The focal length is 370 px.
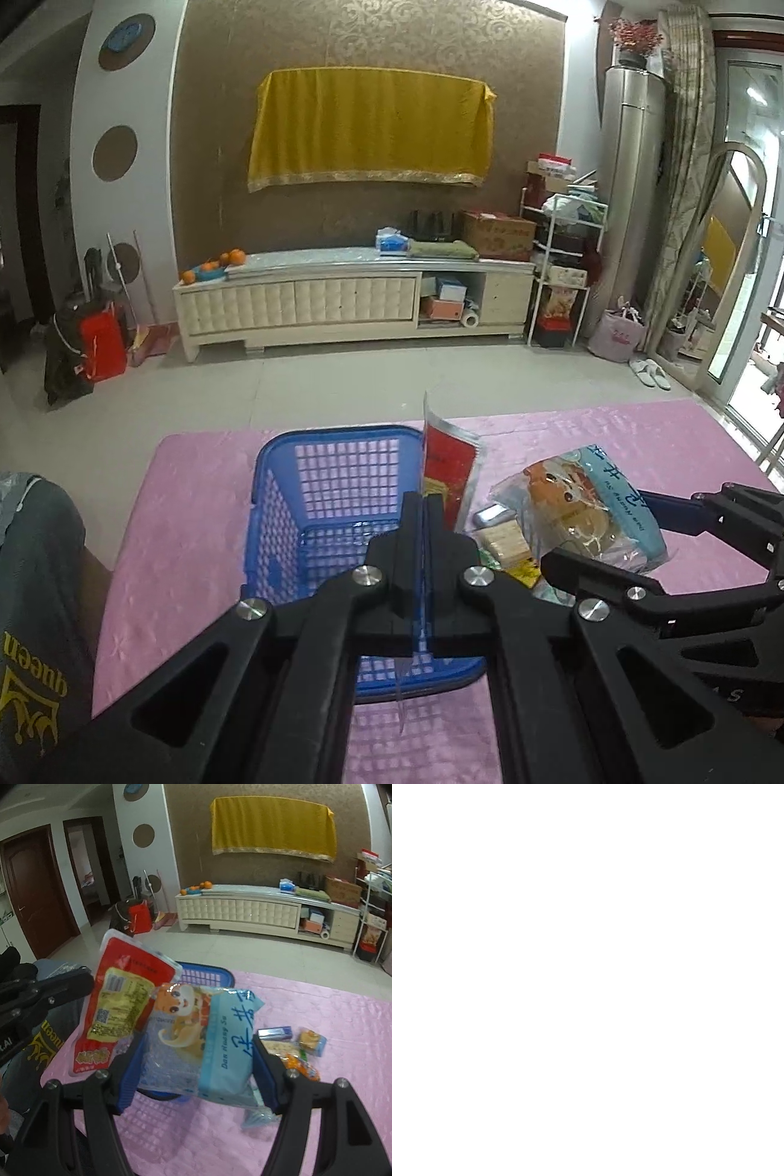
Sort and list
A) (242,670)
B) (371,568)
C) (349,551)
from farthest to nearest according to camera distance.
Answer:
(349,551) > (371,568) > (242,670)

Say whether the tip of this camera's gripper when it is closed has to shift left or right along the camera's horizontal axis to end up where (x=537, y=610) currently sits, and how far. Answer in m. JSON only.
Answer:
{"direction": "right", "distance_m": 0.021}

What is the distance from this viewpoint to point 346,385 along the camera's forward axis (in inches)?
57.88

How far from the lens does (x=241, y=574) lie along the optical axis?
35.7 cm

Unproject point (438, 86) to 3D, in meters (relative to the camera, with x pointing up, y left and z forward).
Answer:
(1.478, -0.185, 1.321)

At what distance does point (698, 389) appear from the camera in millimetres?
1565

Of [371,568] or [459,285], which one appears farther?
[459,285]

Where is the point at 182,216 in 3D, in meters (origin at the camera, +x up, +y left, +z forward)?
(0.914, 1.107, 1.541)

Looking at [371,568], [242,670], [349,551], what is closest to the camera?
[242,670]

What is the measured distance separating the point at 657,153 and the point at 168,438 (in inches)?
92.60

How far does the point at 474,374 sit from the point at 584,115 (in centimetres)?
169.8

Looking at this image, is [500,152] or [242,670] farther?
[500,152]

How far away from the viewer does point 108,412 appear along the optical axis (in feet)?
4.145

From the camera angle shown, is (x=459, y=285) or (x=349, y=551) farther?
(x=459, y=285)

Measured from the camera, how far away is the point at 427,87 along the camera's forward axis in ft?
4.336

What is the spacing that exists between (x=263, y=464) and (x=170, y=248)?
1.822 meters

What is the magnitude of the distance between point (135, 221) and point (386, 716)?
7.039 feet

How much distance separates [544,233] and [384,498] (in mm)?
1651

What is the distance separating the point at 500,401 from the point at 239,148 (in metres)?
1.711

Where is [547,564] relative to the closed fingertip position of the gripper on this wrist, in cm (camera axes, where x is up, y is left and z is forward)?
(-3.2, -5.4, 0.2)

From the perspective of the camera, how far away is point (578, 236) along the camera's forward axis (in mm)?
1565

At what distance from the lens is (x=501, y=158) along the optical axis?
5.334 ft

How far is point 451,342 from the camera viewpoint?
1815mm

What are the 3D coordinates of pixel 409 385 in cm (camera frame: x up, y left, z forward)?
(2.3, -7.4, 148.8)

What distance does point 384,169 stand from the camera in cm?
153.9

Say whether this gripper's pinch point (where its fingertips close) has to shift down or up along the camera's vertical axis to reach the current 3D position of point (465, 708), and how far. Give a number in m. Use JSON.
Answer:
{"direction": "down", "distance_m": 0.251}

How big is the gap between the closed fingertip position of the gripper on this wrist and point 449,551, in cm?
3.5
